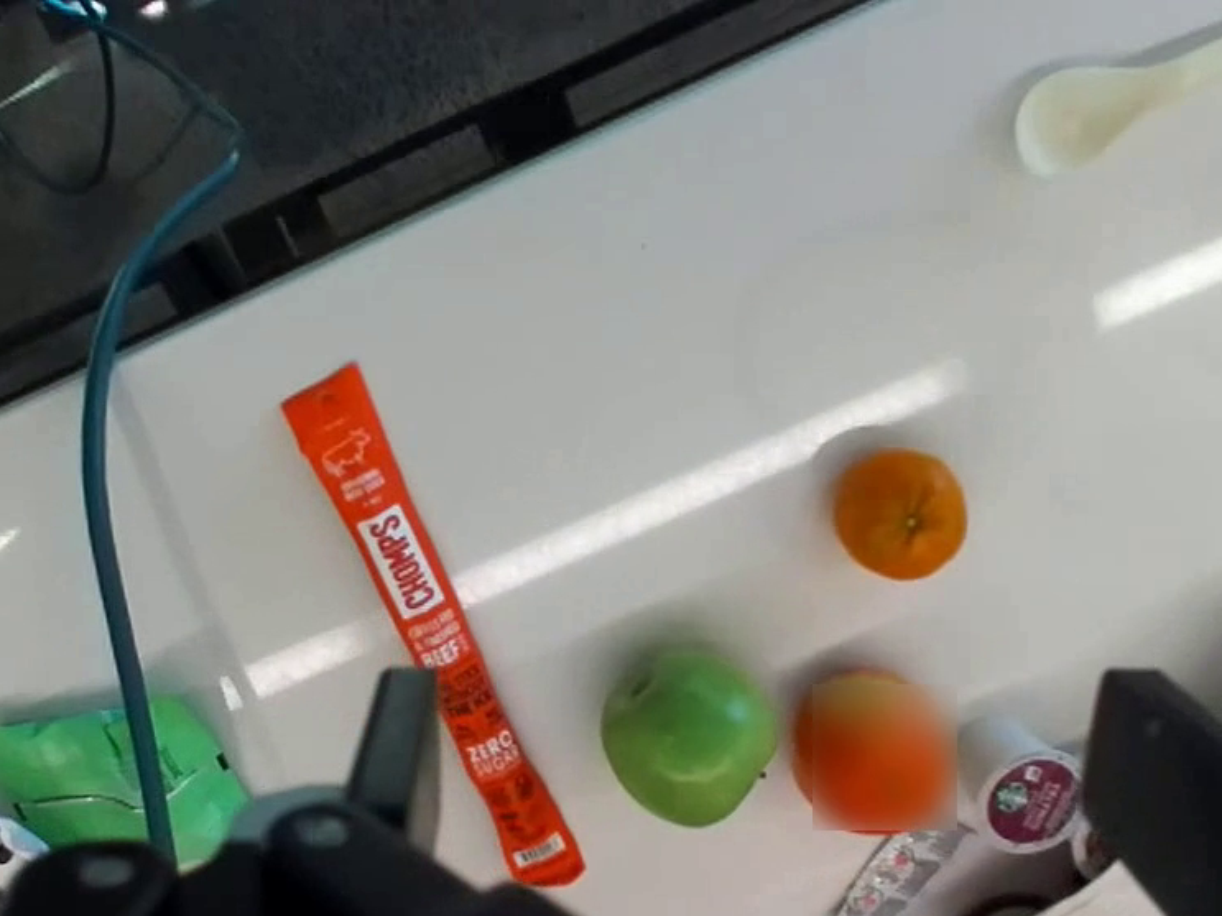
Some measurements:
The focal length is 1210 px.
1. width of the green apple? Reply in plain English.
About 7.1cm across.
